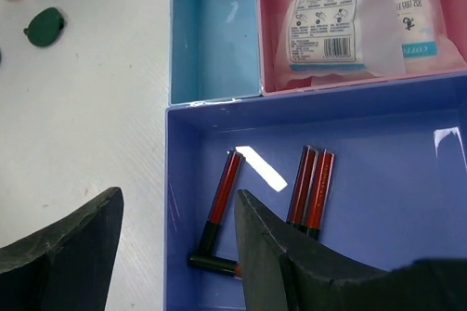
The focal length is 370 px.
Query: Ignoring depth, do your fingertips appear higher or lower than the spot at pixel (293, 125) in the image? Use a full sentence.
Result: The fingertips are lower in the image.
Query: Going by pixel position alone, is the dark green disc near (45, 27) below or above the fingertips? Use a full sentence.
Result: In the photo, the dark green disc near (45, 27) is above the fingertips.
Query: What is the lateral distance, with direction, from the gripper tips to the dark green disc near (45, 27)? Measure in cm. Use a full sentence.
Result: In the left-right direction, the dark green disc near (45, 27) is displaced from the claw by 17.6 cm to the left.
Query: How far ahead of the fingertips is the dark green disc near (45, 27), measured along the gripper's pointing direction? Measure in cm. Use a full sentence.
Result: The approach depth from the fingertips to the dark green disc near (45, 27) is about 32.2 cm.
